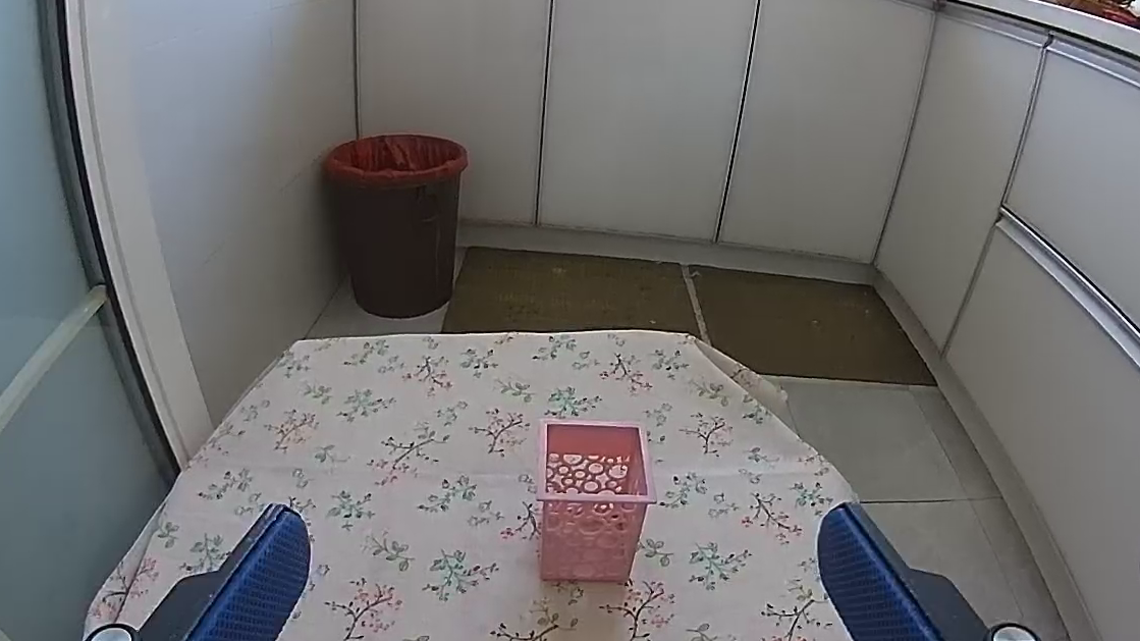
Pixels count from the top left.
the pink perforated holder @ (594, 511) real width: 72 mm.
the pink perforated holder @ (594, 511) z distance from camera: 410 mm.
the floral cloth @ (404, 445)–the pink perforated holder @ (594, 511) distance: 223 mm.
